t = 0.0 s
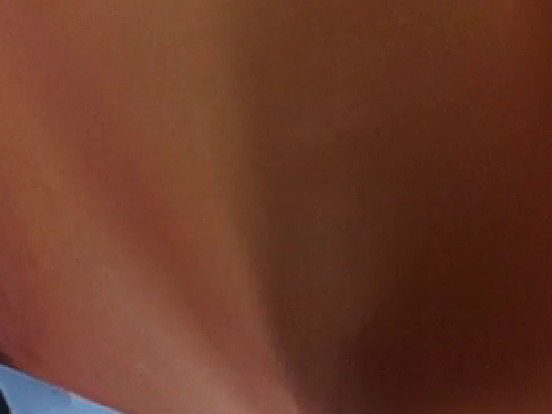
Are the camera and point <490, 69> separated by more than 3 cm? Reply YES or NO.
YES
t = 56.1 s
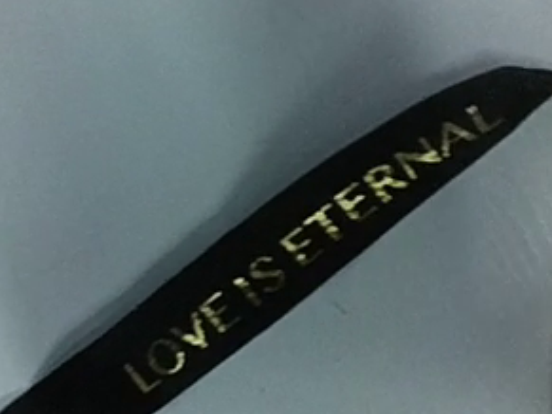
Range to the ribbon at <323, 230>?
Maybe 15.8 cm.
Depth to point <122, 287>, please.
Around 16.9 cm.
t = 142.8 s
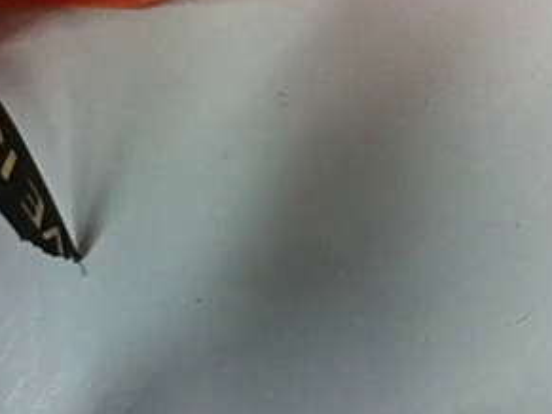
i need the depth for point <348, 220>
Somewhere near 14.5 cm.
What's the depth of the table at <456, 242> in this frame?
Around 14.6 cm.
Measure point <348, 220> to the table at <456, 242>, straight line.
My estimate is 2.6 cm.
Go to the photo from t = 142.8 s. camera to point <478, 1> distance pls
It's roughly 16.3 cm from the lens.
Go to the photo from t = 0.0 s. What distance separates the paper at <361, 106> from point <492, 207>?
Somewhere around 2.5 cm.
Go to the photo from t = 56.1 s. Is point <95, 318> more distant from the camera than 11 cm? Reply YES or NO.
YES
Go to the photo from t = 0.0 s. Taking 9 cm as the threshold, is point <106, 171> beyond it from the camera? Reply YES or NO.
YES
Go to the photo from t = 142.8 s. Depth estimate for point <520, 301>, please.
That's 14.5 cm.
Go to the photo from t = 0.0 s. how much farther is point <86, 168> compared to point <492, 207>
About 5.1 cm.
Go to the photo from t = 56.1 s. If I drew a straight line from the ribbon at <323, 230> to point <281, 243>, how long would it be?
Looks like 1.1 cm.
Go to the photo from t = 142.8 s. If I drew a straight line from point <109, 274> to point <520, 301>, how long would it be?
Around 9.4 cm.
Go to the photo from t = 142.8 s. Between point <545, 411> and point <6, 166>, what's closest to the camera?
Point <6, 166>, it seems.
